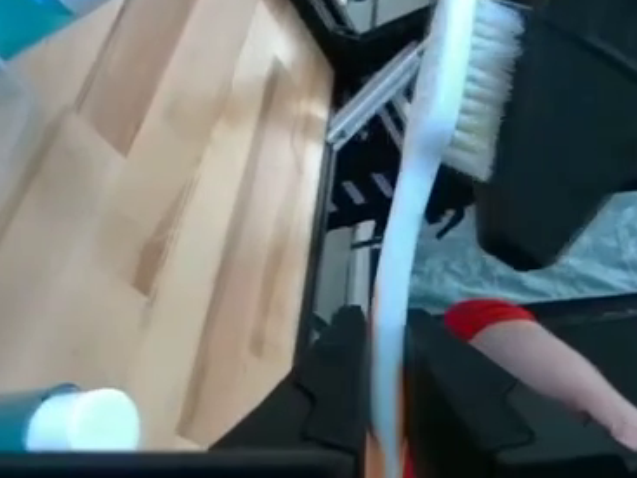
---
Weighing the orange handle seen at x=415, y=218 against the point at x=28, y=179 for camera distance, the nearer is the orange handle seen at x=415, y=218.
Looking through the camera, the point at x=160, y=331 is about 35.9 cm away.
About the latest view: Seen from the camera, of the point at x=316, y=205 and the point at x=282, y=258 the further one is the point at x=316, y=205.
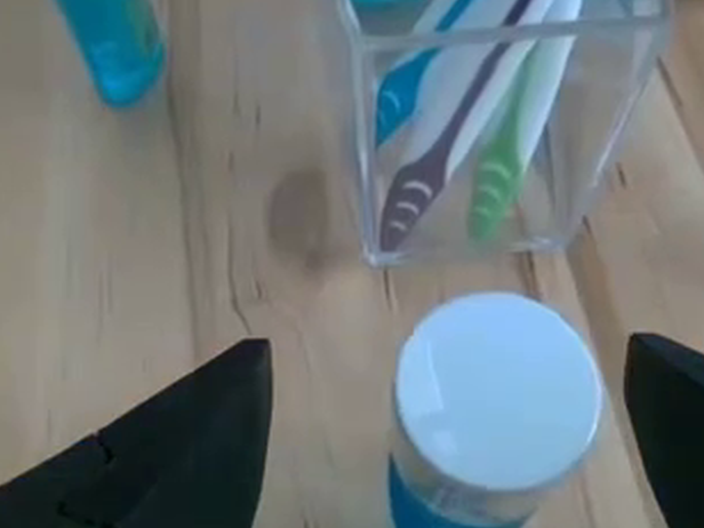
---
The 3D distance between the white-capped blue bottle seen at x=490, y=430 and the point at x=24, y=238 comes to 15.6 cm.
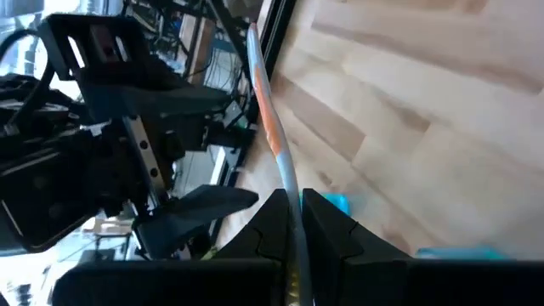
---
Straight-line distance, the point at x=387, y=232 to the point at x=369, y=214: 3.3 cm.
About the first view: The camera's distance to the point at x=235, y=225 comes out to 45.1 cm.
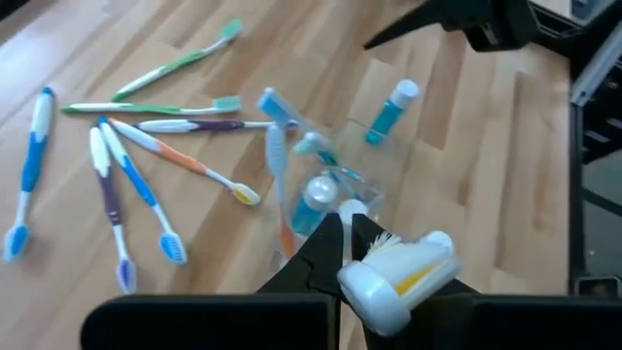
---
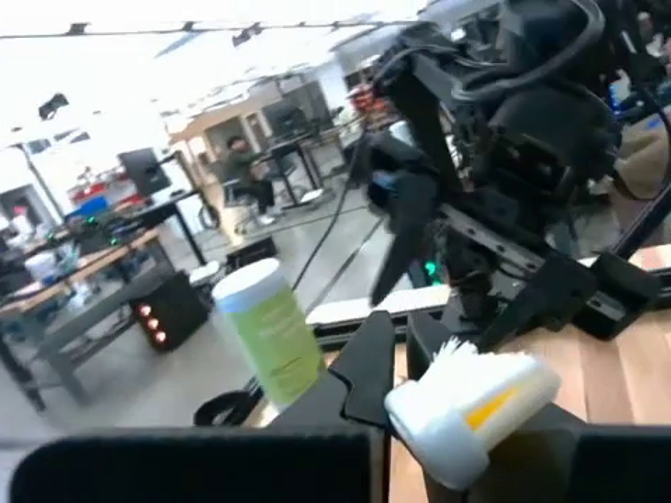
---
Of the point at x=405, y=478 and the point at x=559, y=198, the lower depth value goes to the point at x=559, y=198.
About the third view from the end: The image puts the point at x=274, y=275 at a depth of 3.4 cm.
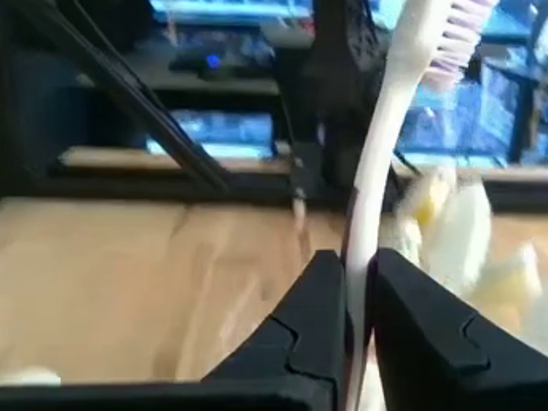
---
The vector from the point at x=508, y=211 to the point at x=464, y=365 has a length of 54.5 cm.
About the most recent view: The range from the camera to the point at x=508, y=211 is 55.0 cm.
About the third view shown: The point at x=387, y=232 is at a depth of 30.8 cm.
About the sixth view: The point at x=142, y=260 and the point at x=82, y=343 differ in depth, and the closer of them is the point at x=82, y=343.
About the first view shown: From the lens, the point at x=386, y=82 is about 61.6 cm away.
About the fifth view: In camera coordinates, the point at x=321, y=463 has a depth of 3.5 cm.
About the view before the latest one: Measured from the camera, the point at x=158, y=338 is 362.6 cm away.
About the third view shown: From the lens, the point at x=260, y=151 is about 63.0 cm away.
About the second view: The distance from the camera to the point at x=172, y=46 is 22.3 cm.
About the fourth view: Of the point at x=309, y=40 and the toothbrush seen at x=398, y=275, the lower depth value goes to the toothbrush seen at x=398, y=275.
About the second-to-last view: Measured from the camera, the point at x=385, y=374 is 7.1 cm away.
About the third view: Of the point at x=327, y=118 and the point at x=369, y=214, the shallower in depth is the point at x=369, y=214.
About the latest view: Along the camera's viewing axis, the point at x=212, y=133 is 93.7 cm out.
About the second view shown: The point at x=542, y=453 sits 7.4 cm from the camera.
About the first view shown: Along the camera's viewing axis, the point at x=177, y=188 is 40.5 cm out.
